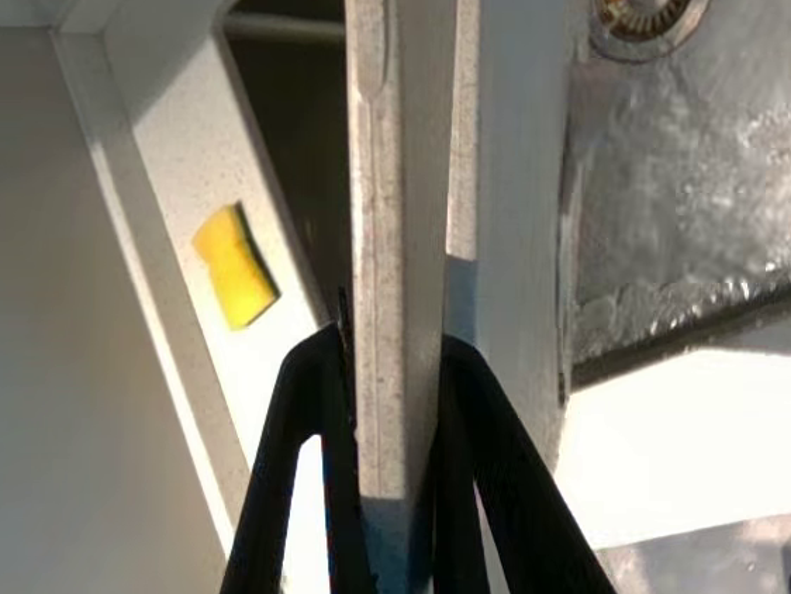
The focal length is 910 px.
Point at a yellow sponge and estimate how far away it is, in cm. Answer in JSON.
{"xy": [220, 241], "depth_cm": 80.2}
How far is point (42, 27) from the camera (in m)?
0.87
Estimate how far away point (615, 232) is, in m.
0.77
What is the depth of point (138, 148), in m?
0.88
